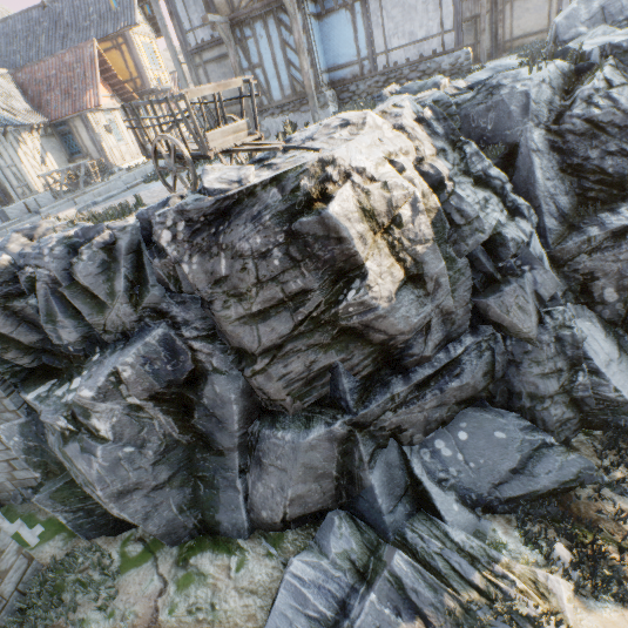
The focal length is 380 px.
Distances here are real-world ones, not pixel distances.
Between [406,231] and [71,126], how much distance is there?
21894 millimetres

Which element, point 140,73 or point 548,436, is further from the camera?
point 140,73

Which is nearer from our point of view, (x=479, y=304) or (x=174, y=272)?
(x=174, y=272)

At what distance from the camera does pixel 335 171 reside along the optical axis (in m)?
5.79

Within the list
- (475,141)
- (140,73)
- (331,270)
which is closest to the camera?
(331,270)

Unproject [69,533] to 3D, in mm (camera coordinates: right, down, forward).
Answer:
(-6000, 5393, 8960)

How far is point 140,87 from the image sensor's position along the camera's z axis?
2390 cm

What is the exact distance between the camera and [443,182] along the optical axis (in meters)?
7.26

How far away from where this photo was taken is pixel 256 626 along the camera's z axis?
265 inches

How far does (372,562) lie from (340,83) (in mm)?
16209

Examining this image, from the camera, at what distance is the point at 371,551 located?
7.48 m

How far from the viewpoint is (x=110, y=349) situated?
6.91 meters

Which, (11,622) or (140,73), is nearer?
(11,622)

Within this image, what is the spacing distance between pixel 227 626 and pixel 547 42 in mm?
20261

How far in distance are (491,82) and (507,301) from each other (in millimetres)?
5919

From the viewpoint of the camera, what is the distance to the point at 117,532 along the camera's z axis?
8673 mm

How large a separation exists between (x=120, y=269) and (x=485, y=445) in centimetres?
811

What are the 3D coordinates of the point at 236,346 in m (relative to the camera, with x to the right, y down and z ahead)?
(-1.38, 0.59, 6.61)

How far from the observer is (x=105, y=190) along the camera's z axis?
16.8 metres

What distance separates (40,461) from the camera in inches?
355

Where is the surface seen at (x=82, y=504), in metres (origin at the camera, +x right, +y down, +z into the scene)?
(-5.28, 4.34, 8.35)

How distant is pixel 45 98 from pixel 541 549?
27.9 metres

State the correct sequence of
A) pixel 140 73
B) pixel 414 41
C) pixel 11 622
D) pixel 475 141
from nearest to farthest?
pixel 11 622, pixel 475 141, pixel 414 41, pixel 140 73
